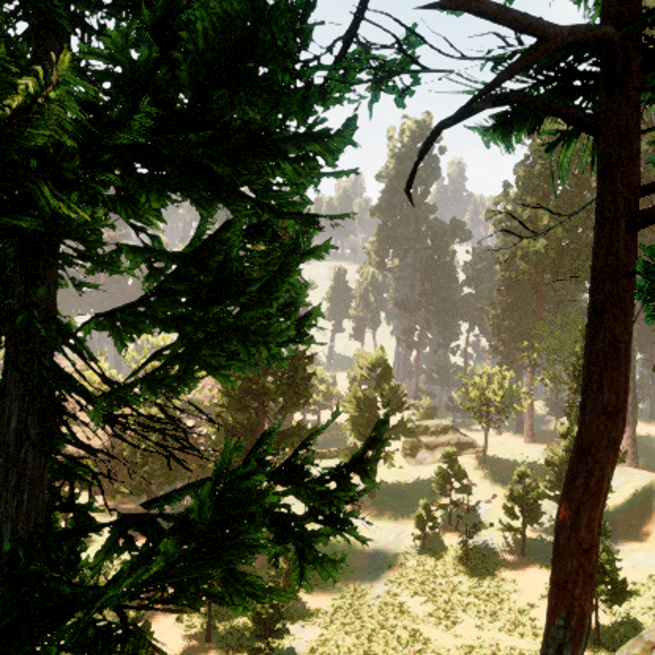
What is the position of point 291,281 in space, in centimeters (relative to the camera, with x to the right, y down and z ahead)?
(-46, -64, 732)

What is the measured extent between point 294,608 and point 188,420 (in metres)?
52.1

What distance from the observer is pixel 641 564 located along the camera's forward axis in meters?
31.4

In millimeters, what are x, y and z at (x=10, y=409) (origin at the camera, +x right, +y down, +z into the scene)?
(-3337, 887, 5957)

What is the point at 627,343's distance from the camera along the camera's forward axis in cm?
586

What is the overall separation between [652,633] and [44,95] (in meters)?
21.8

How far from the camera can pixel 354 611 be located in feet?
92.2

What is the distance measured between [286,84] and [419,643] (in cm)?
2586

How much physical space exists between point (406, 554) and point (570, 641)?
3138 cm

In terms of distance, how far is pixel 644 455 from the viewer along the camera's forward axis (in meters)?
55.3

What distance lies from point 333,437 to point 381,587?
3815 centimetres

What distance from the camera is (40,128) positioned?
9.43 feet

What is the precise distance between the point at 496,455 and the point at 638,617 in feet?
101

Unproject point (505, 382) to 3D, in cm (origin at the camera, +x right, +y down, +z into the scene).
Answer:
(1778, 549, 4789)

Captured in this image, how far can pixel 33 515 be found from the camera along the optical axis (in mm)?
6034

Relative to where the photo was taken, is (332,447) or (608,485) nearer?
(608,485)

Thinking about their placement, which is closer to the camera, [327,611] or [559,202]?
[327,611]

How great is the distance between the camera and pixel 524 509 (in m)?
33.2

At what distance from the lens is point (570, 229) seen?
4984cm

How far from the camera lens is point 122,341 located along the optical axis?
20.5 feet

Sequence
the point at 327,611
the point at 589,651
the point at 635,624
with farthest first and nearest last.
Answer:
the point at 327,611 → the point at 635,624 → the point at 589,651

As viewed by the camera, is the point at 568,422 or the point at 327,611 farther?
the point at 568,422

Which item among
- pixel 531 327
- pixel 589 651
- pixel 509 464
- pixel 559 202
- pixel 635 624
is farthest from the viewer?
pixel 531 327
